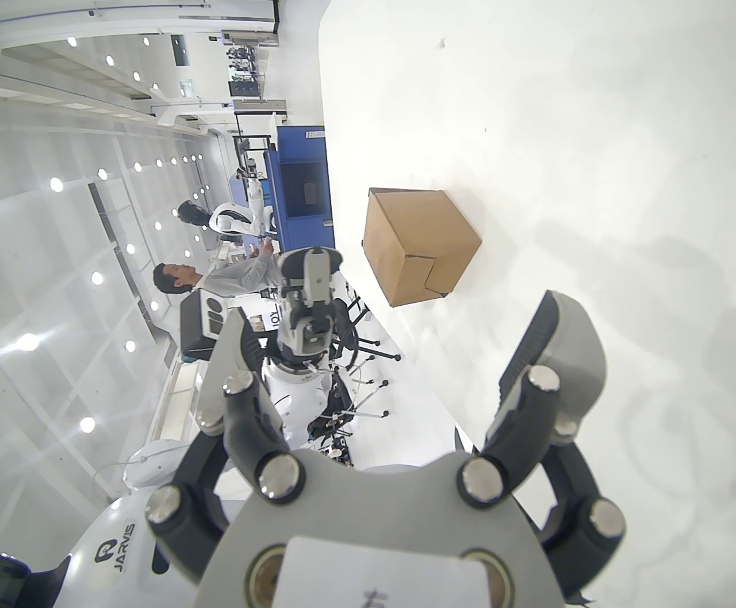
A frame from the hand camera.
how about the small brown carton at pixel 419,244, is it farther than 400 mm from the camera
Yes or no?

no

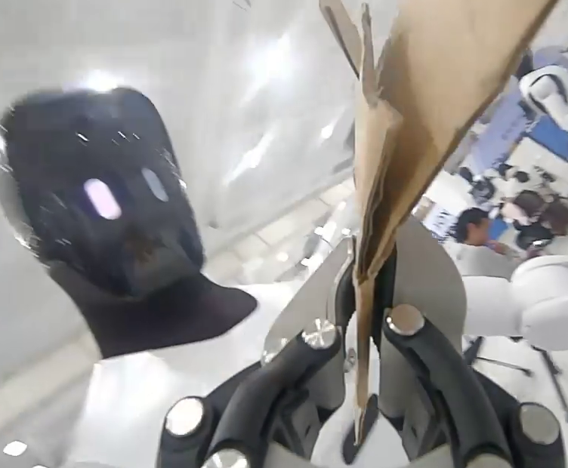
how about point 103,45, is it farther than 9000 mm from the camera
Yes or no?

no

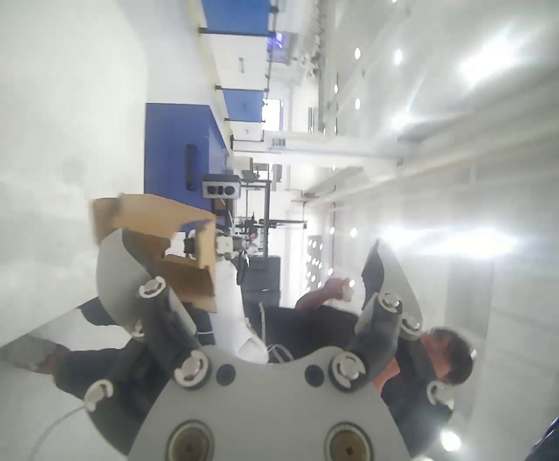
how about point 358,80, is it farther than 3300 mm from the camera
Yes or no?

yes

